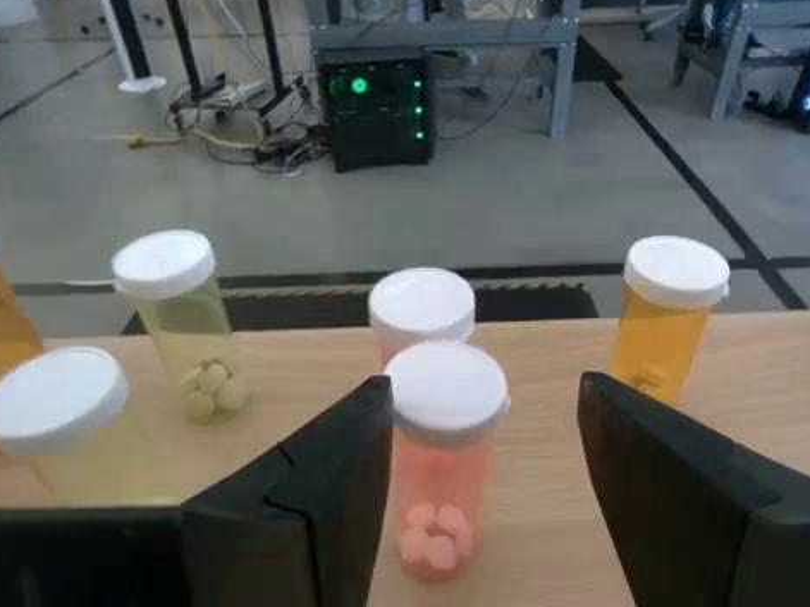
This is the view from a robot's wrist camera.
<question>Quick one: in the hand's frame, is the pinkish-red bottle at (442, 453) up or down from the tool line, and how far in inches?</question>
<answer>Down: 0.5 inches</answer>
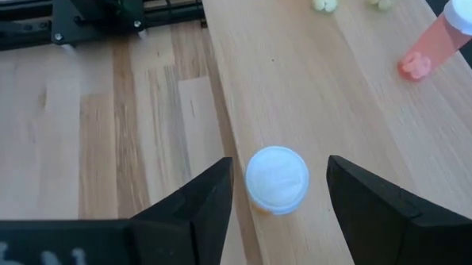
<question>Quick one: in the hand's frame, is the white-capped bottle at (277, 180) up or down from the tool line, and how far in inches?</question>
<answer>Down: 0.1 inches</answer>
